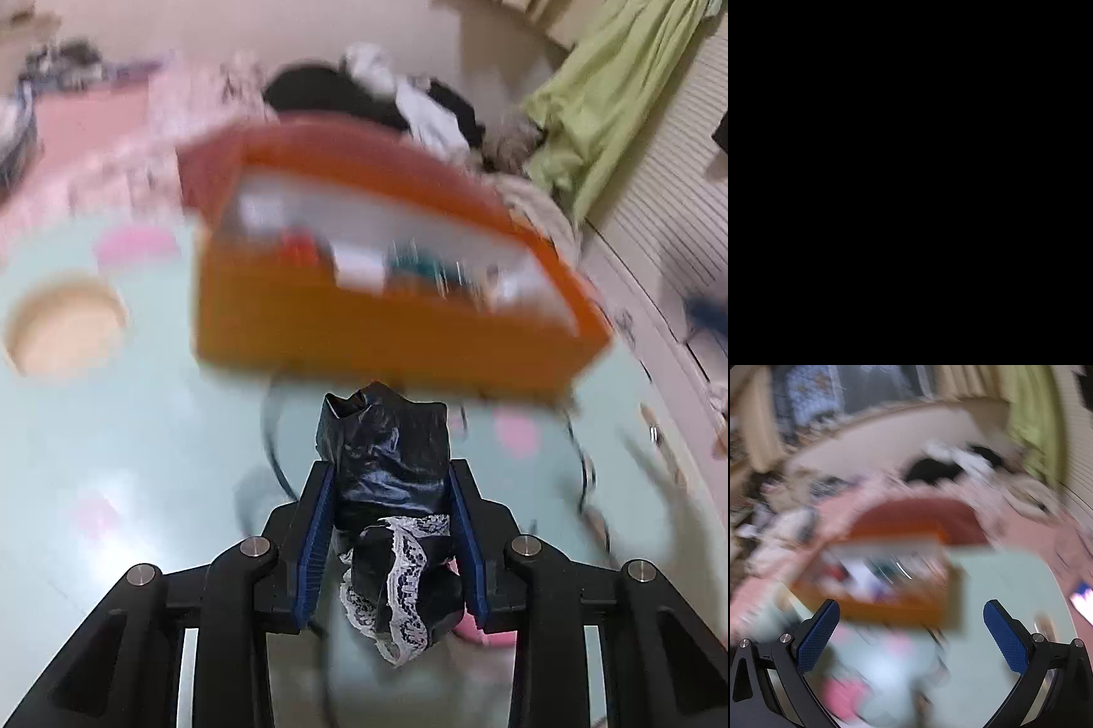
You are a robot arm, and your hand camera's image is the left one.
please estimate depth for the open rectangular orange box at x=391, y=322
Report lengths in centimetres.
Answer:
18.6 cm.
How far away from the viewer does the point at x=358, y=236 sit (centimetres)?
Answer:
30.4 cm.
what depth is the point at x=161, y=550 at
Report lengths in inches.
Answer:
4.8 in.
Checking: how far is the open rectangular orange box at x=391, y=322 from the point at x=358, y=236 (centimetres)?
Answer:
14.5 cm.
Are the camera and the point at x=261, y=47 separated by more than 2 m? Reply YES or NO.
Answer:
NO.
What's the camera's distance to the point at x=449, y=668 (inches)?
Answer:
4.9 in.
